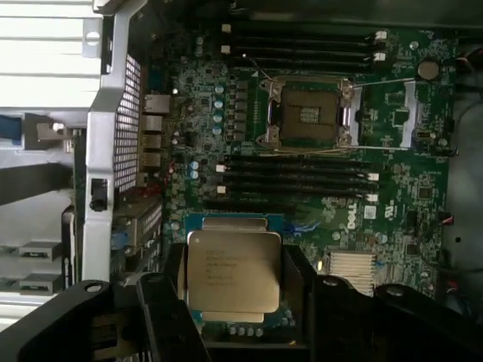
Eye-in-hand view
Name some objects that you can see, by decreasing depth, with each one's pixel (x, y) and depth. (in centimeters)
1. silver metal heatsink: [357, 268]; 34.6 cm
2. green computer motherboard: [343, 132]; 34.5 cm

